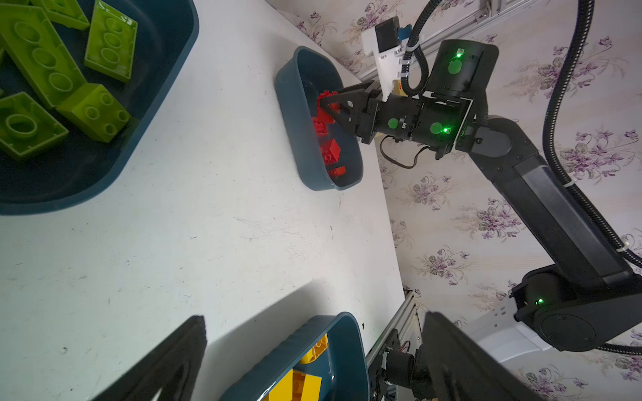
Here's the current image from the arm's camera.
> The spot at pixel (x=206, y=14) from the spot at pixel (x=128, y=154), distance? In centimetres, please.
26.6 cm
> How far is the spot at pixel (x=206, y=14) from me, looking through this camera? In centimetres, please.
32.2 cm
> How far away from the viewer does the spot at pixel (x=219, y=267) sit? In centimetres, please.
27.2 cm
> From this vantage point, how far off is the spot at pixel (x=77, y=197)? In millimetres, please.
140 mm
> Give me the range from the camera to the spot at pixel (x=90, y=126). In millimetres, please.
180 mm
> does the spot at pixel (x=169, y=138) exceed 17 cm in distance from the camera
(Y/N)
Y
